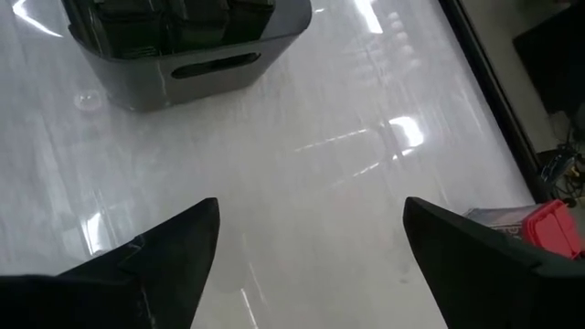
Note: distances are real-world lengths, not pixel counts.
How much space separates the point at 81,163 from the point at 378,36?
0.315 meters

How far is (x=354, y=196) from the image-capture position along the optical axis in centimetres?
27.1

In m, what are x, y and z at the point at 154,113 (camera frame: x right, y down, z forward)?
(-0.101, -0.037, 0.220)

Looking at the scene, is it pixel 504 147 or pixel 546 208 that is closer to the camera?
pixel 546 208

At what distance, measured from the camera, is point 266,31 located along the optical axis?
182mm

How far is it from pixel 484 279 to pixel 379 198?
0.214m

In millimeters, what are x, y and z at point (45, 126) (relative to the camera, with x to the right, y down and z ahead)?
(-159, -24, 191)

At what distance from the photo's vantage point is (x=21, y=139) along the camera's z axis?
18.4cm

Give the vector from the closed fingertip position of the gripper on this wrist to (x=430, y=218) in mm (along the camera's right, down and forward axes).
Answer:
(33, -2, -18)

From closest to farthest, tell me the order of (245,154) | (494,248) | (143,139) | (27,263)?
(494,248), (27,263), (143,139), (245,154)

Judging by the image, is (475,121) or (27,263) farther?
(475,121)

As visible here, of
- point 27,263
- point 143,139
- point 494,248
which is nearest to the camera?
point 494,248

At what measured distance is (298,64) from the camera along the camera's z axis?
28.4cm

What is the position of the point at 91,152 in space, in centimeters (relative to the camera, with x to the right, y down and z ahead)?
(-13.4, -0.8, 19.7)

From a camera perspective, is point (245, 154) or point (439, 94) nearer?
point (245, 154)

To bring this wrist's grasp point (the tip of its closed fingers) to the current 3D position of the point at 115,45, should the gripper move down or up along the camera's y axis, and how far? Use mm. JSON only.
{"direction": "up", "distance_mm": 81}

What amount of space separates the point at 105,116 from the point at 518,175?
0.458 meters

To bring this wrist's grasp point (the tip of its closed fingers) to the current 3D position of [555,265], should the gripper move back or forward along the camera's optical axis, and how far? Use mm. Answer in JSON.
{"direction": "back", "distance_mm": 47}

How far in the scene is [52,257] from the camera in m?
0.176

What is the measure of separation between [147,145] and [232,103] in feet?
0.243

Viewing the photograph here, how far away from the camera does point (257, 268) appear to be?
0.222 metres

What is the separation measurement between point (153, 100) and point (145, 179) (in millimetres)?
54

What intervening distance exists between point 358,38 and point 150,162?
248 mm

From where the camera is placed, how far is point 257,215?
232 millimetres

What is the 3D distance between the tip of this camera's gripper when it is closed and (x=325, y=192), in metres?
0.153

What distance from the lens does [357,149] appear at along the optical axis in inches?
11.27

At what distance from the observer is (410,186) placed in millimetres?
301
